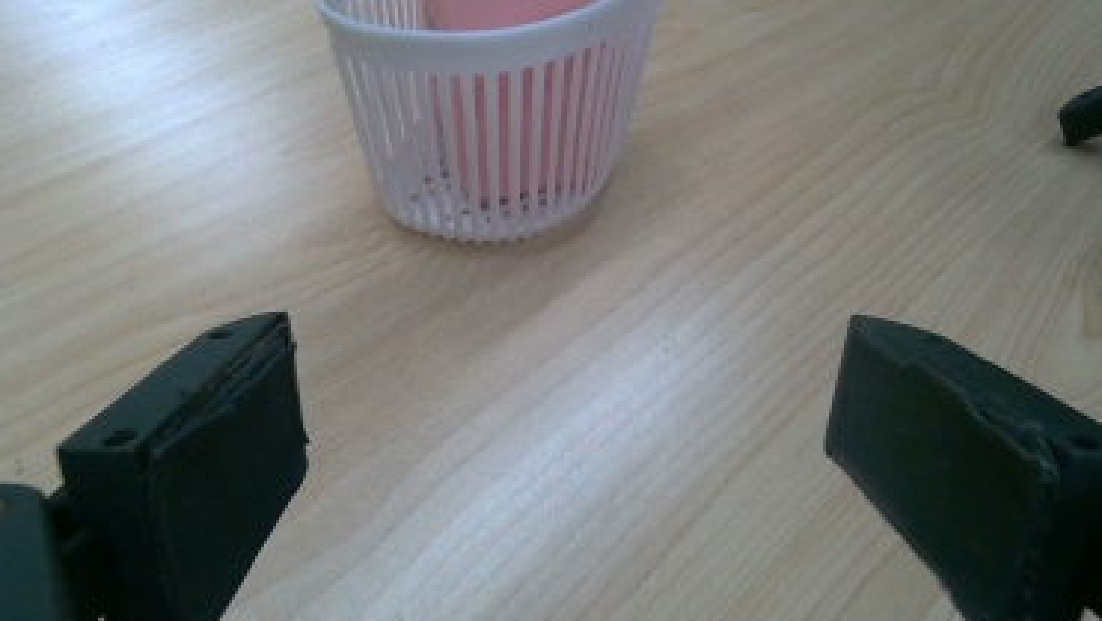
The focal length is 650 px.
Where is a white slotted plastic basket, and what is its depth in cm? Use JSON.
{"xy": [488, 108], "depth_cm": 20.3}
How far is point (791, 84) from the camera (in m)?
0.338
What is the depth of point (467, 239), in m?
0.257
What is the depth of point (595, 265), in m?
0.263
